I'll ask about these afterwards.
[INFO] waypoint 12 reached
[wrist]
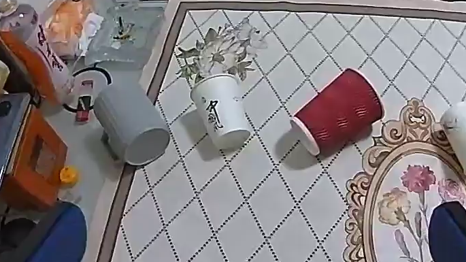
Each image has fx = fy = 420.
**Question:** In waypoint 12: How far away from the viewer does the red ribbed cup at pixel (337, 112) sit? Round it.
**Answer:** about 0.53 metres

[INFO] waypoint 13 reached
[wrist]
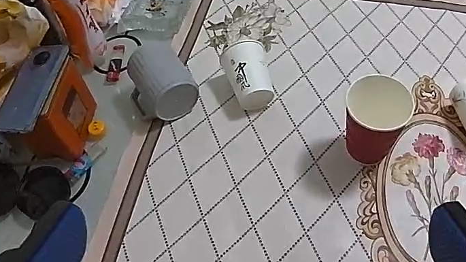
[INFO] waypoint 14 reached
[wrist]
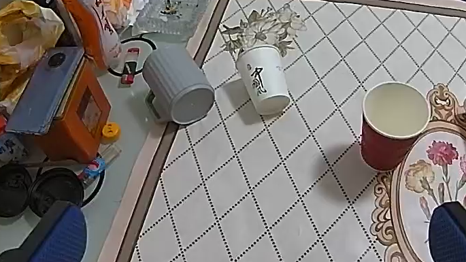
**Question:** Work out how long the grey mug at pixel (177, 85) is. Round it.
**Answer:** about 0.12 metres

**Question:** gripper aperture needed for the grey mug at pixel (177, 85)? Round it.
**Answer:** about 0.08 metres

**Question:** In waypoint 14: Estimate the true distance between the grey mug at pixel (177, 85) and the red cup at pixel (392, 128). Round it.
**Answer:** about 0.29 metres

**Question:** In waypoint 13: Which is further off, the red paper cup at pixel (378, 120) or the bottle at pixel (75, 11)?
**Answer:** the bottle

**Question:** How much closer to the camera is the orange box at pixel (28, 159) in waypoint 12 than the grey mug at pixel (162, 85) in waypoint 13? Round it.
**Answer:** 0.08 metres

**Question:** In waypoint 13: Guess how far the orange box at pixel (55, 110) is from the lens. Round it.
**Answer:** about 0.52 metres

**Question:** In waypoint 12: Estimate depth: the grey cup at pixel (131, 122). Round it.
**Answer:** about 0.53 metres

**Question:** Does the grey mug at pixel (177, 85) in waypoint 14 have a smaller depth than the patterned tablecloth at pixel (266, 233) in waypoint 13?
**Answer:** nope

